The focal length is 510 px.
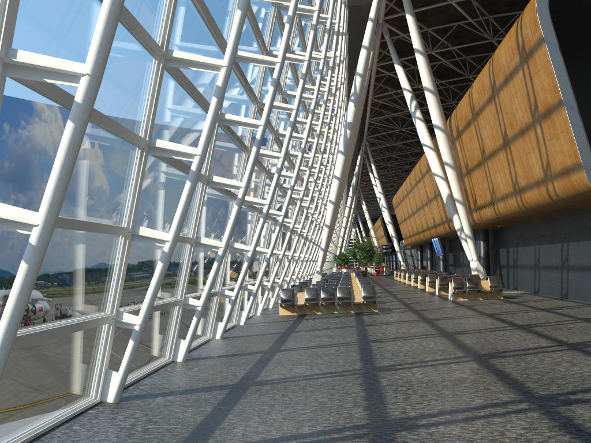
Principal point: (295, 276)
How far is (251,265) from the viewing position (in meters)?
15.3

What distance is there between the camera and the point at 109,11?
11.7 ft

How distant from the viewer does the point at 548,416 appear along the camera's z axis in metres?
5.14

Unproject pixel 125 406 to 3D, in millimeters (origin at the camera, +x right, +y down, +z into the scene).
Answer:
(-2091, 1603, 6261)

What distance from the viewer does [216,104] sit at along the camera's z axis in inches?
246

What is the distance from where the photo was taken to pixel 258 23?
1057cm

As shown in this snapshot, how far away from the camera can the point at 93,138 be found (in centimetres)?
526

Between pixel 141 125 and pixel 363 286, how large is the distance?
1153 cm

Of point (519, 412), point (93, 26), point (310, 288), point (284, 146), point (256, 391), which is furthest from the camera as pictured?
point (310, 288)

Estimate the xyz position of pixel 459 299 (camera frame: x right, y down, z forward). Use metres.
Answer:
(6.27, 0.86, 19.48)

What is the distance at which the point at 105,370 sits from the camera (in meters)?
6.54

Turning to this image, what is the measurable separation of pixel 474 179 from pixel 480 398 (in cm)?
1746

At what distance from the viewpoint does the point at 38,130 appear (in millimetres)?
4383

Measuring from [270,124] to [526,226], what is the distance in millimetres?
13599

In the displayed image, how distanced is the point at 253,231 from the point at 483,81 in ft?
31.6

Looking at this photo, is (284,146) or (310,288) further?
(310,288)

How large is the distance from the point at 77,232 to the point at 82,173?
62 cm

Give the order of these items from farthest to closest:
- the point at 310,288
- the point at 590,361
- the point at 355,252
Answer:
the point at 355,252 > the point at 310,288 > the point at 590,361

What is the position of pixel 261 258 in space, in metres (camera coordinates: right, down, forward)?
(-1.12, -0.62, 16.90)

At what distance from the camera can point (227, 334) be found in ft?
41.2

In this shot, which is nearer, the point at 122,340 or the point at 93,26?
the point at 93,26

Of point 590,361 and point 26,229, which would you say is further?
point 590,361

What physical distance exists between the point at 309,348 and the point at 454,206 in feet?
58.0
